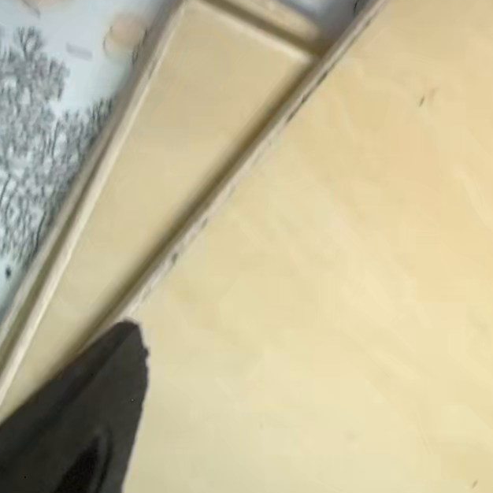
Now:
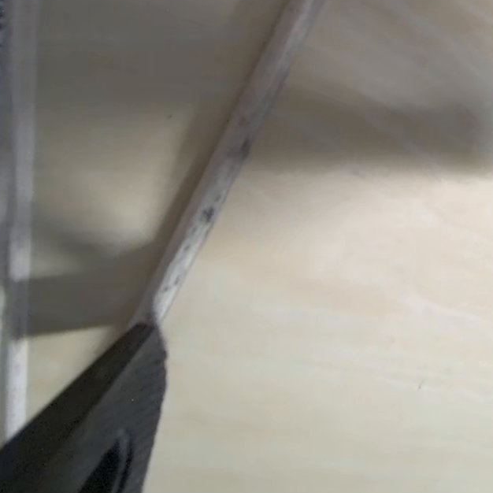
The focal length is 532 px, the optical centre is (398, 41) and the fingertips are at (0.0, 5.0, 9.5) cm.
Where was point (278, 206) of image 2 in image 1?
[211, 263]
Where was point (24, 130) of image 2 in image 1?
[91, 190]
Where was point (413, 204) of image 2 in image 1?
[284, 281]
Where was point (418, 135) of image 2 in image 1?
[294, 238]
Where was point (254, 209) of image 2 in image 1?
[198, 261]
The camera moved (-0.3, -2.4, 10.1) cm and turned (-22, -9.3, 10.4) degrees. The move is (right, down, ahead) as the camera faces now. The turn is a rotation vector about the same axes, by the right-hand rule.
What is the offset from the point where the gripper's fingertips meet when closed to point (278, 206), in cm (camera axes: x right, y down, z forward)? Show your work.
In image 1: (211, 263)
Lens distortion: small, but non-square pixels can throw off triangulation
Depth ≈ 10.5 cm
Right of the camera ≈ -2.4 cm
Down from the camera ≈ 3.1 cm
From the fingertips = (right, down, depth) − fingertips = (-2.4, 3.1, 10.5) − (0.0, 5.0, 9.5) = (-2.4, -1.9, 1.0) cm
Between the fingers? no
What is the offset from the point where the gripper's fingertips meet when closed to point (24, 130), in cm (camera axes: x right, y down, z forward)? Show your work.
In image 1: (91, 190)
Lens distortion: small
Without the rotation = (91, 190) rotated by (22, 9.3, -10.4) degrees = (218, 19)
Shift in x = 218 − 24 = 194 px
Pixels from centre = 218 − 398 = -180 px
Depth = (focal length × move right − pixels from centre × move ahead) ÷ shift = (532 × (-0.3) − (-180) × 10.1) ÷ 194 = (-159.6 − (-1818)) ÷ 194 = 1658.4 ÷ 194 = 8.5 cm
Right of the camera = (x − centre x) × depth ÷ focal length = (24 − 398) × 8.5 ÷ 532 = -6.0 cm
Down from the camera = (y − centre y) × depth ÷ focal length = (130 − 41) × 8.5 ÷ 532 = 1.4 cm
From the fingertips = (right, down, depth) − fingertips = (-6.0, 1.4, 8.5) − (0.0, 5.0, 9.5) = (-6.0, -3.6, -1.0) cm
Between the fingers? no
